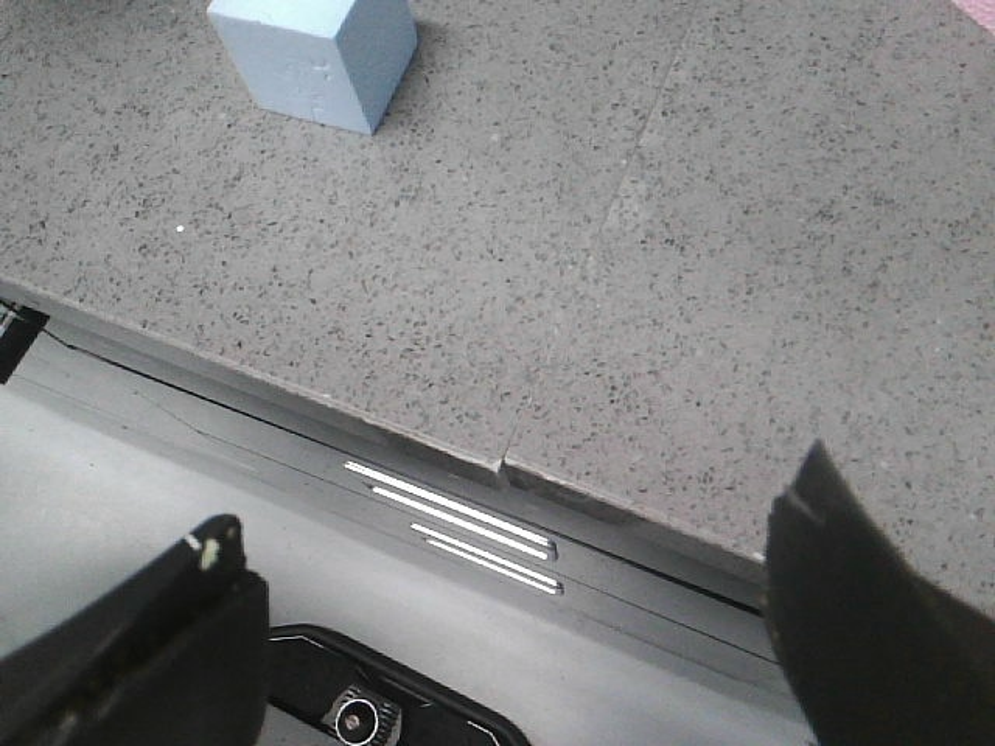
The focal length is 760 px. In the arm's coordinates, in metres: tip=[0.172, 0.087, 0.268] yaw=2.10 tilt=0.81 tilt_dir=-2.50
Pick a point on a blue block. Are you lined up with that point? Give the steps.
Blue block: pixel (319, 61)
Going straight down, the gripper lands at: (565, 652)
Error right in the image: about -0.087 m
Error up in the image: about 0.226 m
Image right, in the arm's axes = (cos(yaw), sin(yaw)) = (cos(2.10), sin(2.10)) = (-0.505, 0.863)
Image up, in the arm's axes = (-sin(yaw), cos(yaw)) = (-0.863, -0.505)
Move = error right * image right + error up * image up = -0.087 * (-0.505, 0.863) + 0.226 * (-0.863, -0.505) = (-0.151, -0.189) m
Goal = tip + move = (0.172, 0.087) + (-0.151, -0.189) = (0.021, -0.102) m
Length of the move = sqrt((-0.151)^2 + (-0.189)^2) = 0.242 m
Lined up (within 0.02 m)? 0.242 >= 0.02, so no
